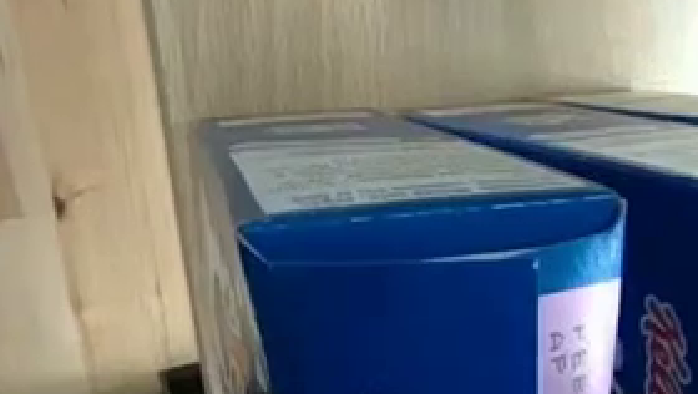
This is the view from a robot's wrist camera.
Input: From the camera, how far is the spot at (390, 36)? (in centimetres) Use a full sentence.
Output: Looking through the camera, the spot at (390, 36) is about 20.6cm away.
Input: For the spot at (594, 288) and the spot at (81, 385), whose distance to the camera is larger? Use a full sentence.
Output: In this photo, of the spot at (594, 288) and the spot at (81, 385), the more distant one is the spot at (81, 385).
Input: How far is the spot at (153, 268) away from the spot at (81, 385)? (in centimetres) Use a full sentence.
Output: Measured in 3D, the distance from the spot at (153, 268) to the spot at (81, 385) is 5.9cm.
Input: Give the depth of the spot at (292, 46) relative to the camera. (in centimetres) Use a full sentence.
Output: The distance between the camera and the spot at (292, 46) comes out to 19.7cm.
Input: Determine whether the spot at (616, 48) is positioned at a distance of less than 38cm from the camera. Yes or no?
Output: Yes.
